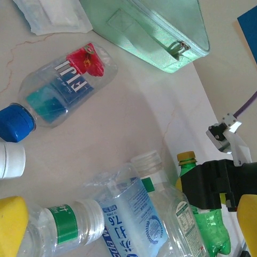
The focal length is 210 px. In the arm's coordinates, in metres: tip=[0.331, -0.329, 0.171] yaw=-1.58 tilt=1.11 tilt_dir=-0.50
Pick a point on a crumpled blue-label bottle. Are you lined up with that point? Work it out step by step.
Crumpled blue-label bottle: pixel (130, 214)
Where the gripper would land, going straight down: (38, 218)
Offset right in the picture: about 0.088 m
Offset up in the picture: about 0.007 m
Picture right, in the arm's axes = (cos(yaw), sin(yaw)) = (cos(-1.58), sin(-1.58)) = (-0.009, -1.000)
Picture up, in the arm's axes = (-sin(yaw), cos(yaw)) = (1.000, -0.009)
Move = offset right * picture right + offset up * picture up = 0.088 * (-0.009, -1.000) + 0.007 * (1.000, -0.009) = (0.006, -0.088) m
New position = tip + move = (0.331, -0.329) + (0.006, -0.088) = (0.337, -0.417) m
Distance to move = sqrt(0.006^2 + (-0.088)^2) = 0.088 m
Lined up (within 0.02 m)? 0.088 >= 0.02, so no
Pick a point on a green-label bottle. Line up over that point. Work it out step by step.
Green-label bottle: pixel (61, 227)
Where the gripper would land, going straight down: (38, 218)
Offset right in the picture: about 0.019 m
Offset up in the picture: about -0.006 m
Picture right, in the arm's axes = (cos(yaw), sin(yaw)) = (cos(-1.58), sin(-1.58)) = (-0.009, -1.000)
Picture up, in the arm's axes = (-sin(yaw), cos(yaw)) = (1.000, -0.009)
Move = offset right * picture right + offset up * picture up = 0.019 * (-0.009, -1.000) + (-0.006) * (1.000, -0.009) = (-0.006, -0.019) m
New position = tip + move = (0.331, -0.329) + (-0.006, -0.019) = (0.325, -0.348) m
Distance to move = sqrt((-0.006)^2 + (-0.019)^2) = 0.01992 m
Already lined up (within 0.02 m)? 0.01992 < 0.02, so yes
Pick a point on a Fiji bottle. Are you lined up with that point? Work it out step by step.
Fiji bottle: pixel (66, 85)
Where the gripper would land, going straight down: (38, 218)
Offset right in the picture: about 0.001 m
Offset up in the picture: about 0.121 m
Picture right, in the arm's axes = (cos(yaw), sin(yaw)) = (cos(-1.58), sin(-1.58)) = (-0.009, -1.000)
Picture up, in the arm's axes = (-sin(yaw), cos(yaw)) = (1.000, -0.009)
Move = offset right * picture right + offset up * picture up = 0.001 * (-0.009, -1.000) + 0.121 * (1.000, -0.009) = (0.121, -0.002) m
New position = tip + move = (0.331, -0.329) + (0.121, -0.002) = (0.452, -0.331) m
Distance to move = sqrt(0.121^2 + (-0.002)^2) = 0.121 m
Lined up (within 0.02 m)? 0.121 >= 0.02, so no
